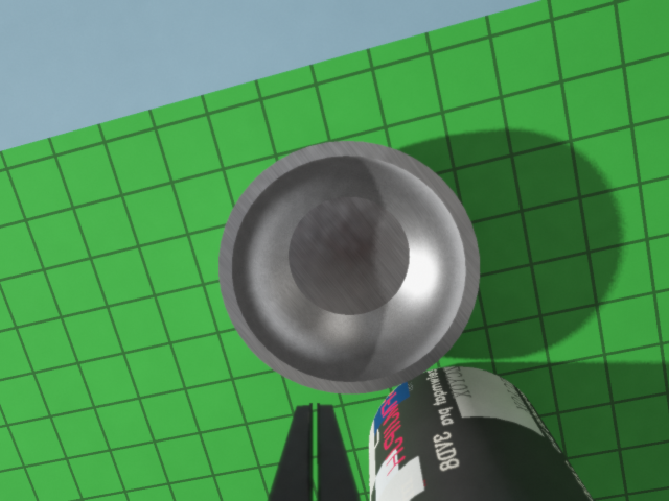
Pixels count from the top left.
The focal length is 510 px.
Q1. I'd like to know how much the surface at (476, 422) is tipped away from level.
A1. 90 degrees.

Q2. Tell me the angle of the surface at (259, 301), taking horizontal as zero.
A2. 59 degrees.

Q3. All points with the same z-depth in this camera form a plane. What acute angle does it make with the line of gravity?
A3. 78 degrees.

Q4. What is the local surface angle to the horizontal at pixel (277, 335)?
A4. 67 degrees.

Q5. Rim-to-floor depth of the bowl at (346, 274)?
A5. 27 mm.

